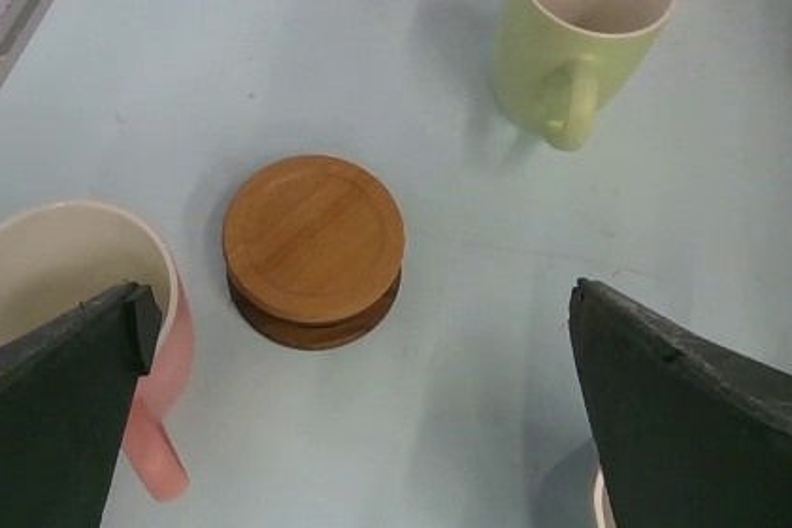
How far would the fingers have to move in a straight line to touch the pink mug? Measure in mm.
194
